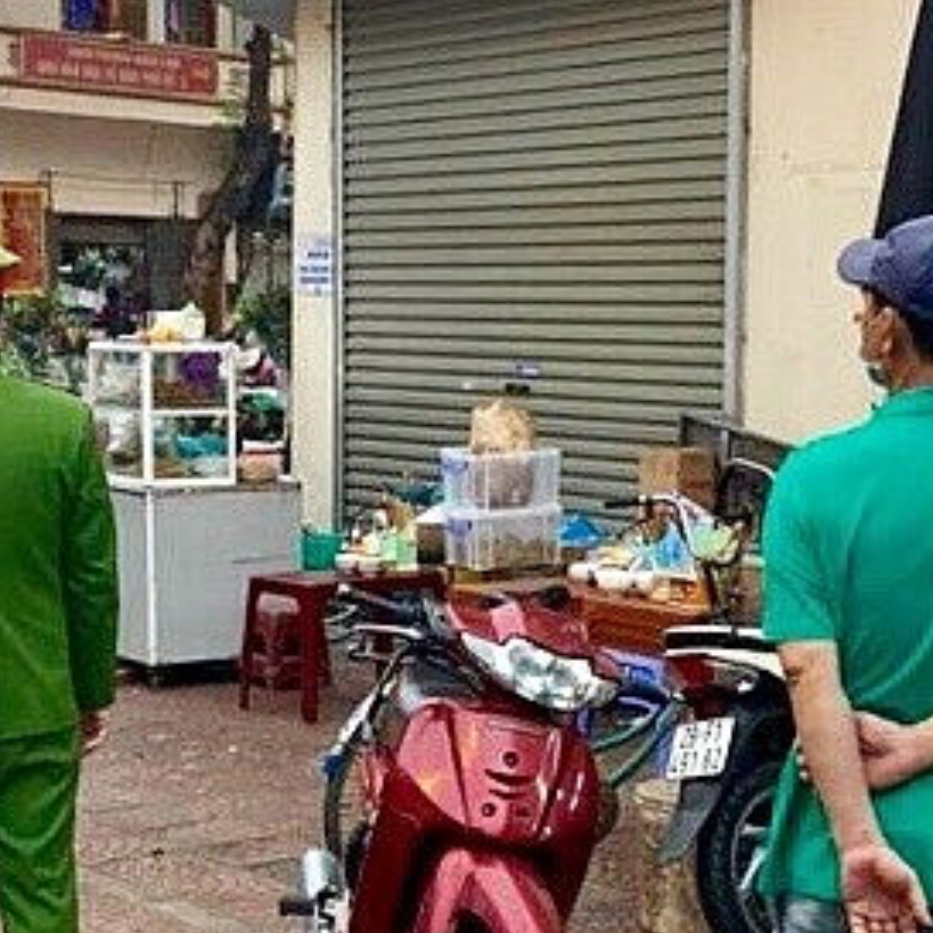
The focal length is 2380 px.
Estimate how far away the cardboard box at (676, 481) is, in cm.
931.2
